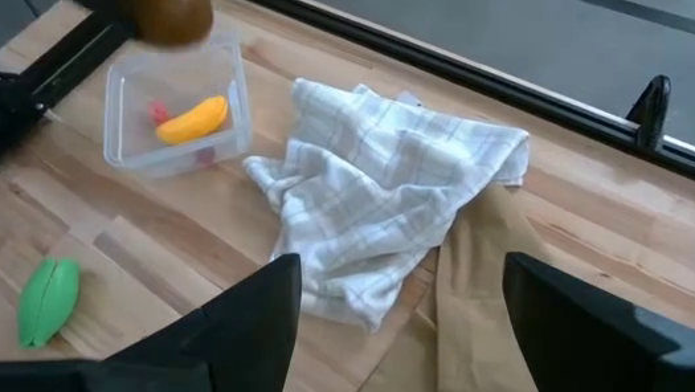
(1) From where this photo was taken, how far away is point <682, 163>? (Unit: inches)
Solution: ~17.3 inches
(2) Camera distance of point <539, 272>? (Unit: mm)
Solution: ~87 millimetres
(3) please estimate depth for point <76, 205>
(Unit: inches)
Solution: ~21.4 inches
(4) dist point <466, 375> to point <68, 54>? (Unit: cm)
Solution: ~70.2 centimetres
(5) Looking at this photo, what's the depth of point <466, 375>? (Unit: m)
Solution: ~0.386 metres
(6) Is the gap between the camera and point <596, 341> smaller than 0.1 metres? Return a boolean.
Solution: True
